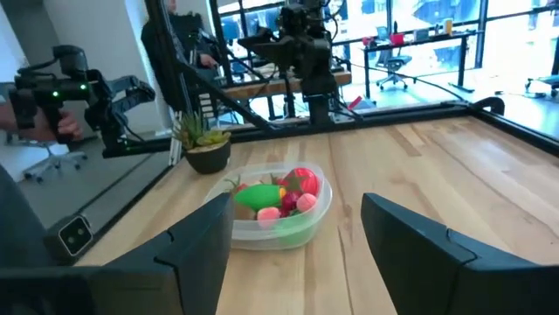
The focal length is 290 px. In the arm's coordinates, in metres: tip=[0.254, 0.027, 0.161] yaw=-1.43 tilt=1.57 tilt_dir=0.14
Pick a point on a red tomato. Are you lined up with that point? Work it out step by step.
Red tomato: at (300, 182)
Spot straight below the gripper: below the picture
Gap right in the picture ≈ 0.000 m
Gap up in the picture ≈ 0.271 m
Picture right, in the arm's axes = (cos(yaw), sin(yaw)) = (cos(-1.43), sin(-1.43)) = (0.140, -0.990)
Picture up, in the arm's axes = (-sin(yaw), cos(yaw)) = (0.990, 0.140)
Move = gap right * picture right + gap up * picture up = 0.000 * (0.140, -0.990) + 0.271 * (0.990, 0.140) = (0.268, 0.038) m
Target = tip + move = (0.254, 0.027) + (0.268, 0.038) = (0.522, 0.065) m
Distance to move = sqrt(0.268^2 + 0.038^2) = 0.271 m
Lined up (within 0.02 m)? 0.271 >= 0.02, so no
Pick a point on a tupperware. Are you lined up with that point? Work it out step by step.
Tupperware: at (272, 206)
Spot straight below the gripper: below the picture
Gap right in the picture ≈ -0.040 m
Gap up in the picture ≈ 0.233 m
Picture right, in the arm's axes = (cos(yaw), sin(yaw)) = (cos(-1.43), sin(-1.43)) = (0.140, -0.990)
Picture up, in the arm's axes = (-sin(yaw), cos(yaw)) = (0.990, 0.140)
Move = gap right * picture right + gap up * picture up = -0.040 * (0.140, -0.990) + 0.233 * (0.990, 0.140) = (0.225, 0.072) m
Target = tip + move = (0.254, 0.027) + (0.225, 0.072) = (0.479, 0.099) m
Distance to move = sqrt(0.225^2 + 0.072^2) = 0.236 m
Lined up (within 0.02 m)? 0.236 >= 0.02, so no
